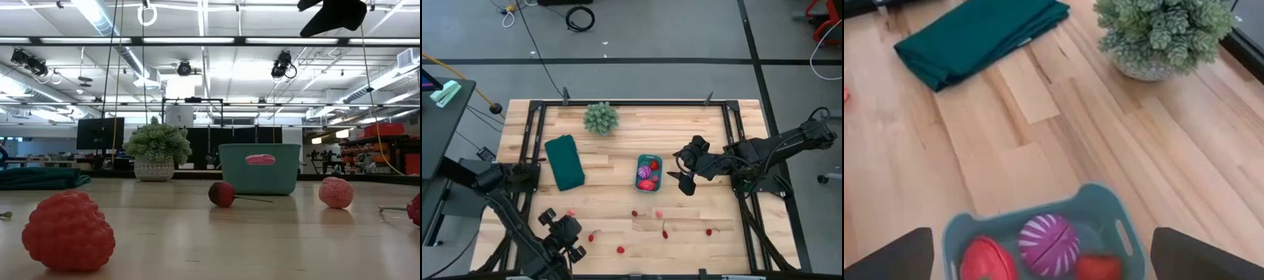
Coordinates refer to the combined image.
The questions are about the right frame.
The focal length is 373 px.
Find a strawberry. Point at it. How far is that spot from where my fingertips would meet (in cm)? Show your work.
Where the fingertips would meet: at (1049, 238), depth: about 10.9 cm
Strawberry: at (1100, 275), depth: about 30.9 cm
Ahead = object depth - fingertip depth = 30.9 - 10.9 = 20.0 cm
Right of the fingertips: about 6.2 cm
Down from the fingertips: about 6.6 cm
Total distance = sqrt(ahead^2 + right^2 + down^2) = sqrt(20.0^2 + 6.2^2 + 6.6^2) = 22.0 cm
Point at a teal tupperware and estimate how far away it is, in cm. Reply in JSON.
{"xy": [1122, 240], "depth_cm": 31.9}
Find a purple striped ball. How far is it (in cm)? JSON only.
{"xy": [1048, 243], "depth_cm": 31.6}
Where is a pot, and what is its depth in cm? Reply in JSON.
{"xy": [1145, 71], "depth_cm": 43.4}
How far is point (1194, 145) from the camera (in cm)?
41.4
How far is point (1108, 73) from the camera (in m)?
0.48
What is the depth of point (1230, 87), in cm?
45.6
